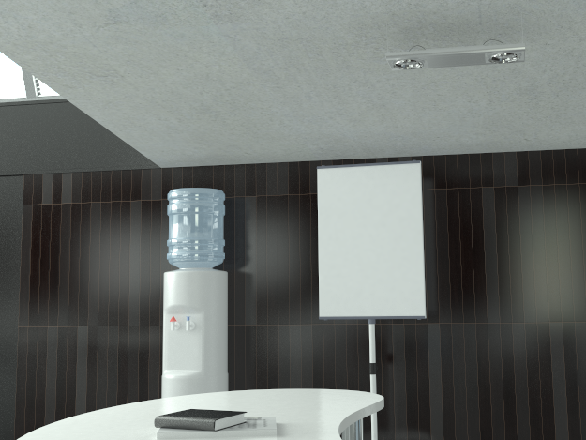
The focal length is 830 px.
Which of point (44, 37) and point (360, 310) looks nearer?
point (44, 37)

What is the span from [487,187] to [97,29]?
2707 mm

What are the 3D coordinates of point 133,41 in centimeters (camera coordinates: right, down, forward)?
(-75, -84, 397)

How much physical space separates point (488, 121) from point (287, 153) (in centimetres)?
139

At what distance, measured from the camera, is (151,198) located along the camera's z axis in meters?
5.94

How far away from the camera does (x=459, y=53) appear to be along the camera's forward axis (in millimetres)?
3545

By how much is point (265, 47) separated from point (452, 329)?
7.71 ft

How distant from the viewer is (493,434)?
17.1ft

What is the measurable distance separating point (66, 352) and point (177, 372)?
1116 mm

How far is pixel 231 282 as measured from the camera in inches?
226

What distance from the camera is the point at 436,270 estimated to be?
5.38 meters

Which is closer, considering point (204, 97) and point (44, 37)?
point (44, 37)

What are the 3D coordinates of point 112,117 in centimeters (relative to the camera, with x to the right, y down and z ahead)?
(-106, -61, 498)

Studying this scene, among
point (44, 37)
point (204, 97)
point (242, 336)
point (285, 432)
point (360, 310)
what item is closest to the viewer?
point (285, 432)

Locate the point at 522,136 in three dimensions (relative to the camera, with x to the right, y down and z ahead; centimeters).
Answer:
(142, -51, 504)

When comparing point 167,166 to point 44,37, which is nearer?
point 44,37

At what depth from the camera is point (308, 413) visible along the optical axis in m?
2.51

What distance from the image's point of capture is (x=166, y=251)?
5869 mm

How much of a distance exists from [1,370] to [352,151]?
117 inches

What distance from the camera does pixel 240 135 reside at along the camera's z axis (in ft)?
17.1

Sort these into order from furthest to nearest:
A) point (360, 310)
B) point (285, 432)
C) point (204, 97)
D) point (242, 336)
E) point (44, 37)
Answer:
point (242, 336)
point (360, 310)
point (204, 97)
point (44, 37)
point (285, 432)

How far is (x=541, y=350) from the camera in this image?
5.18 meters

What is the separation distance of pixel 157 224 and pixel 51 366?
4.11ft
